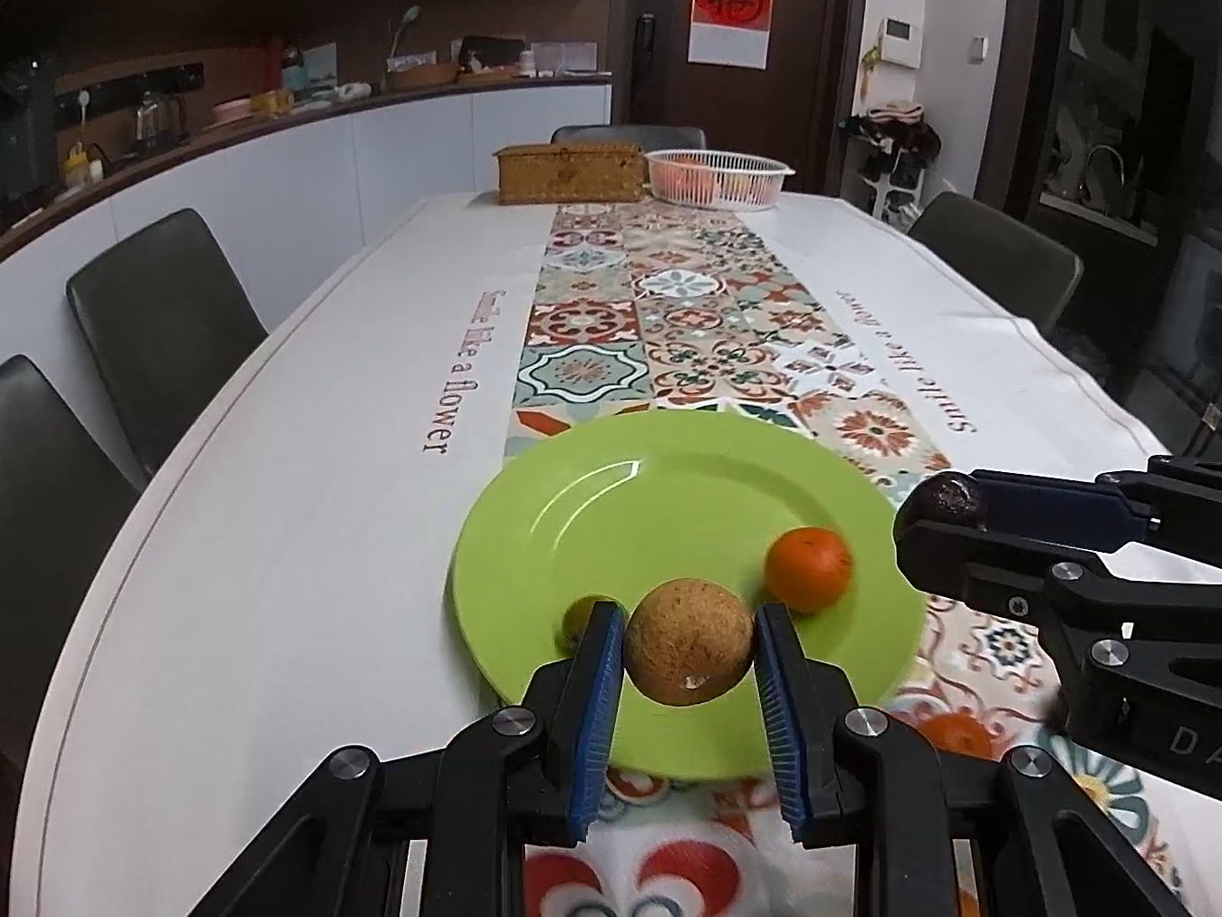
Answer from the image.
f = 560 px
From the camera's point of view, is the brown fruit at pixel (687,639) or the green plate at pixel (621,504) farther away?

green plate

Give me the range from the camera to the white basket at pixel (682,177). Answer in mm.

853

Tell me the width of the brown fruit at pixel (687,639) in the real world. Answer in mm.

26

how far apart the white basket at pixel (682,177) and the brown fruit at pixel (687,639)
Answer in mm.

922

